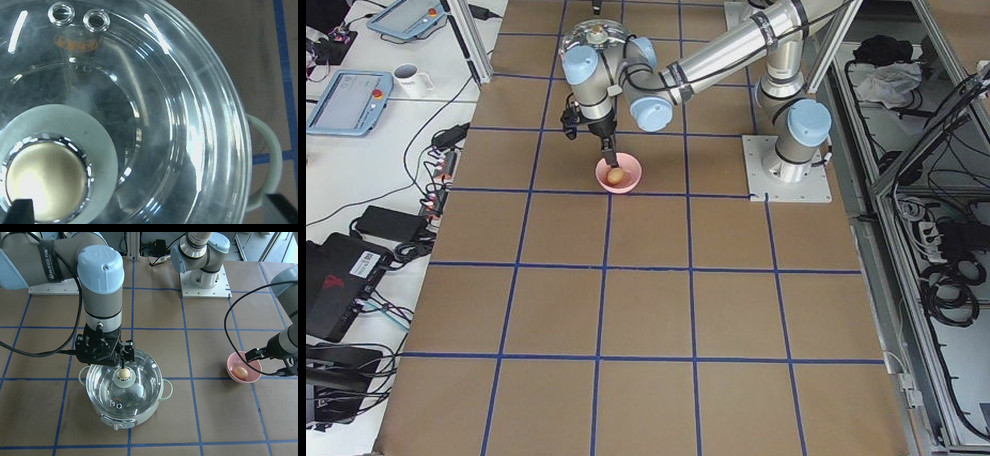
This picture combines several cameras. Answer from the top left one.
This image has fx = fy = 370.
Say how far the tool tip is from the beige knob at 46,180. (in mm) No need to be exact.

49 millimeters

